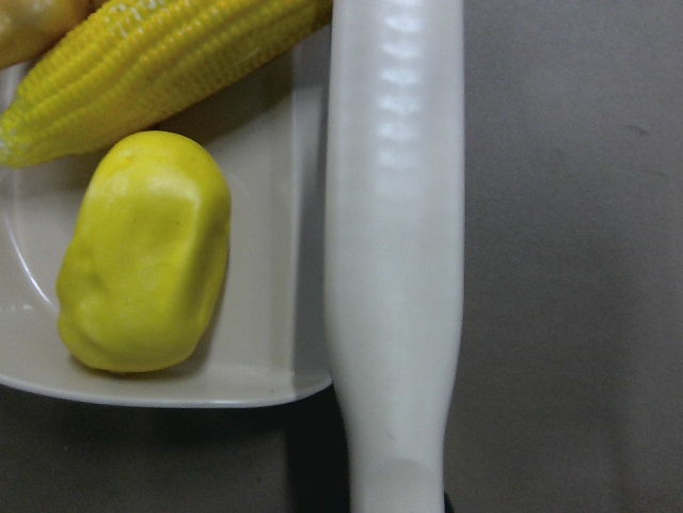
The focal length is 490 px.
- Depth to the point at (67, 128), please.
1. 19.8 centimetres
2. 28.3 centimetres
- 1.
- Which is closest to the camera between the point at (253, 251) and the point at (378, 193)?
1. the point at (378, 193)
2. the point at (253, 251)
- 1.
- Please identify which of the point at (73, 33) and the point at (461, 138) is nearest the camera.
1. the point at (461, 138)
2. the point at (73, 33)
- 1.
